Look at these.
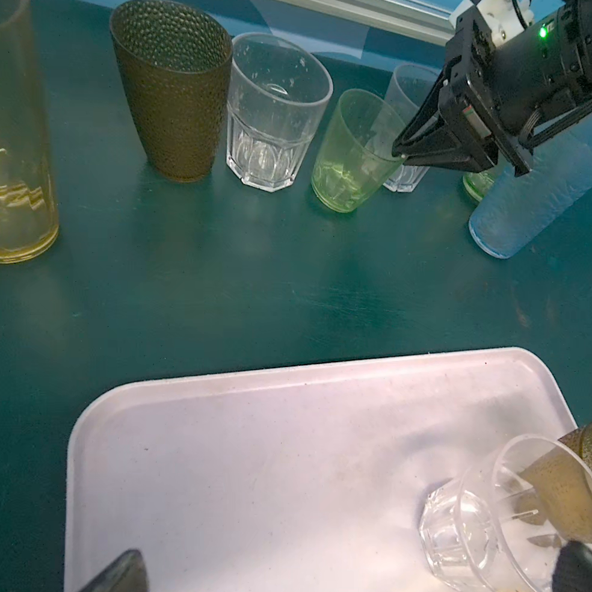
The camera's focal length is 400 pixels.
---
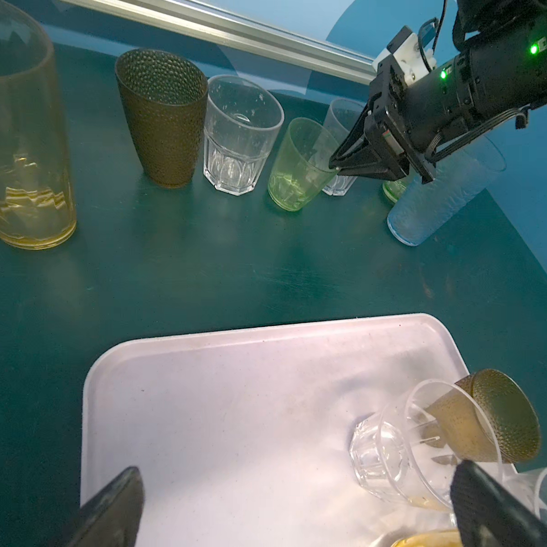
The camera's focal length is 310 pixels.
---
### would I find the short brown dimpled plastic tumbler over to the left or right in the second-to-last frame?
left

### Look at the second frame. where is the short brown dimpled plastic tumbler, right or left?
left

